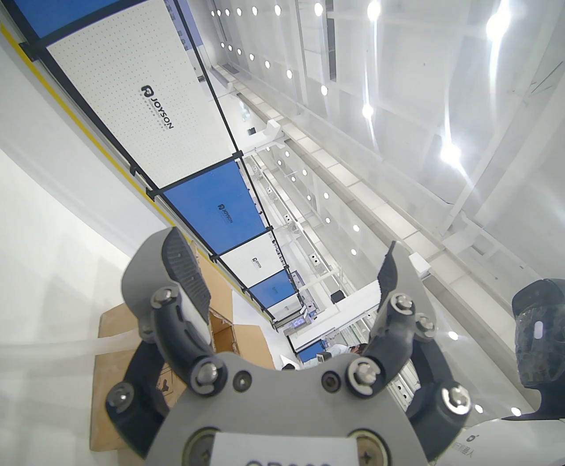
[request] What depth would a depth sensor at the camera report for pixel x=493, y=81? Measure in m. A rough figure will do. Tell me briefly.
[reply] The scene depth at pixel x=493, y=81 is 2.4 meters.
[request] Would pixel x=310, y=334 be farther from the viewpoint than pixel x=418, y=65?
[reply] yes
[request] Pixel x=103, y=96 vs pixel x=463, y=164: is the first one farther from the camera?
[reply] no
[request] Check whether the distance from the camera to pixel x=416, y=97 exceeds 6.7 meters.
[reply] no
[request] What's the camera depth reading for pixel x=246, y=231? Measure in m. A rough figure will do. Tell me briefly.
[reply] Pixel x=246, y=231 has a depth from the camera of 3.2 meters.
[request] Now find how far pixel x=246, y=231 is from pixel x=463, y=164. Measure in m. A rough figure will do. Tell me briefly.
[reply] The Euclidean distance from pixel x=463, y=164 to pixel x=246, y=231 measures 3.8 meters.
